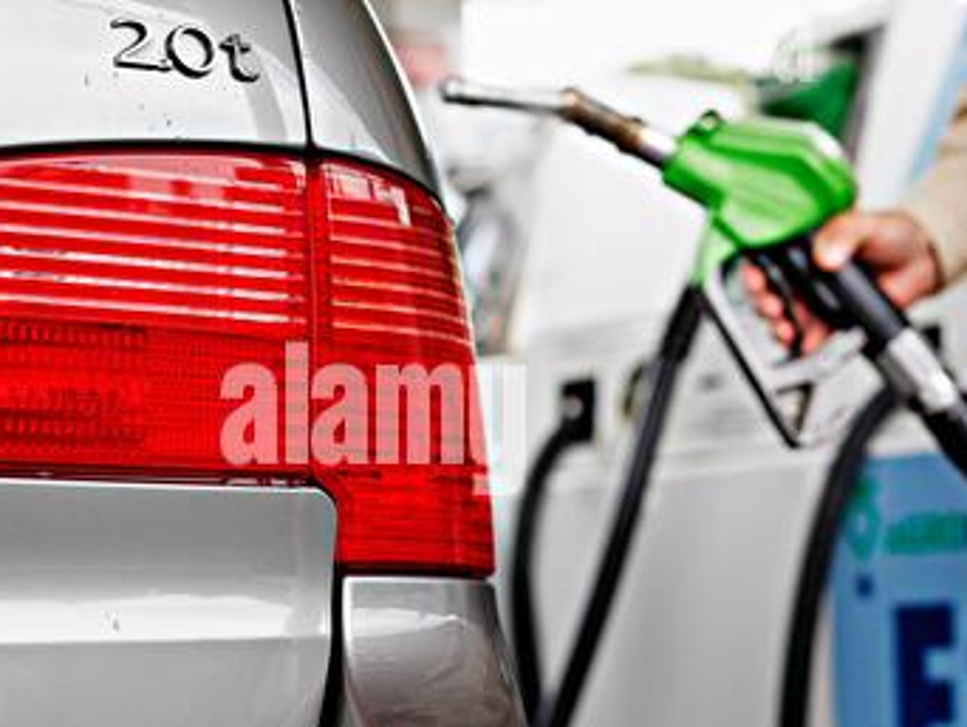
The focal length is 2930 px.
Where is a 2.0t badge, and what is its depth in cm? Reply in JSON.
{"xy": [185, 52], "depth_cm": 181.2}
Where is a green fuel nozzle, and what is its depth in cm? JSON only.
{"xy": [708, 165], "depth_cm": 255.4}
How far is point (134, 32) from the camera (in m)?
1.80
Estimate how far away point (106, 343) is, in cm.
178.6
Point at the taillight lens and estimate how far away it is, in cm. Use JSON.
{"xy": [168, 335], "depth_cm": 180.0}
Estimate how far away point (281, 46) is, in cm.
183.5
